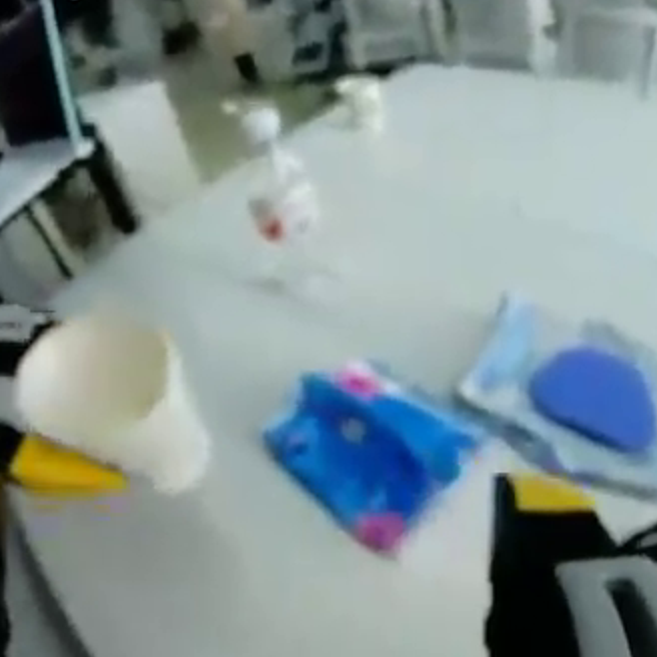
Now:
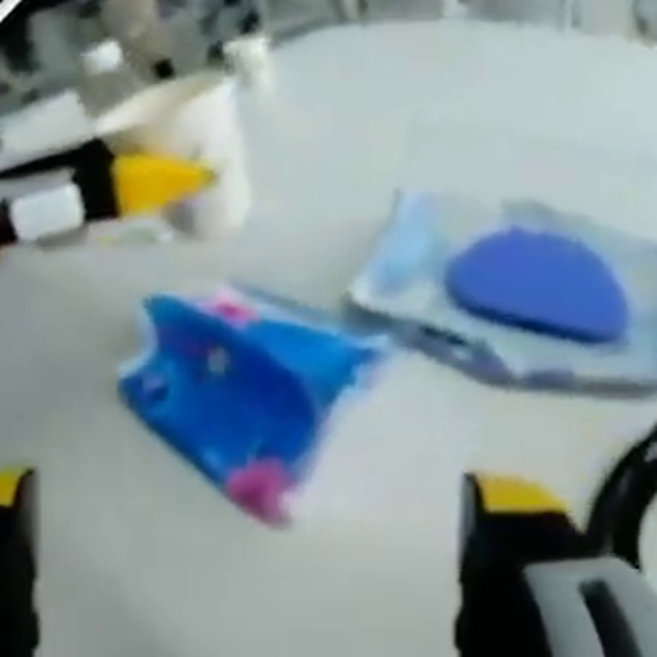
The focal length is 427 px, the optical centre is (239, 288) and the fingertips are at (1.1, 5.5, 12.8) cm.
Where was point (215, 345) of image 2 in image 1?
[351, 417]
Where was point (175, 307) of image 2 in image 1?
[323, 383]
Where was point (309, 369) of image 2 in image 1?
[424, 447]
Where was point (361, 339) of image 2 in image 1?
[463, 427]
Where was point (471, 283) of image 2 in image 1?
[547, 391]
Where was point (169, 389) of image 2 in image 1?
[309, 446]
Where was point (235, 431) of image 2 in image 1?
[362, 487]
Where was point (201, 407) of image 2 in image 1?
[336, 464]
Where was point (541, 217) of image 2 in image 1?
[611, 340]
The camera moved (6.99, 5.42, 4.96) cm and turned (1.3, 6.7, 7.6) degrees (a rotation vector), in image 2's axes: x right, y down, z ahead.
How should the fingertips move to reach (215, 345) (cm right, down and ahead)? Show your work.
Match in image 1: (351, 417)
Lens distortion: too large to triangulate
Depth ≈ 22.5 cm
Right of the camera = (x - centre x) · depth / focal length = (215 - 239) · 22.5 / 427 = -1.3 cm
Down from the camera = (y - centre y) · depth / focal length = (345 - 288) · 22.5 / 427 = 3.0 cm
Offset = (right, down, depth) - fingertips = (-1.3, 3.0, 22.5) - (1.1, 5.5, 12.8) = (-2.4, -2.5, 9.7) cm
If I closed now, would that point be between the fingertips? no
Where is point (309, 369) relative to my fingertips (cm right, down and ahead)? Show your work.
Match in image 1: (424, 447)
Lens distortion: too large to triangulate
Depth ≈ 20.7 cm
Right of the camera = (x - centre x) · depth / focal length = (309 - 239) · 20.7 / 427 = 3.4 cm
Down from the camera = (y - centre y) · depth / focal length = (369 - 288) · 20.7 / 427 = 3.9 cm
Offset = (right, down, depth) - fingertips = (3.4, 3.9, 20.7) - (1.1, 5.5, 12.8) = (2.3, -1.6, 7.9) cm
If I closed now, would that point be between the fingertips? no
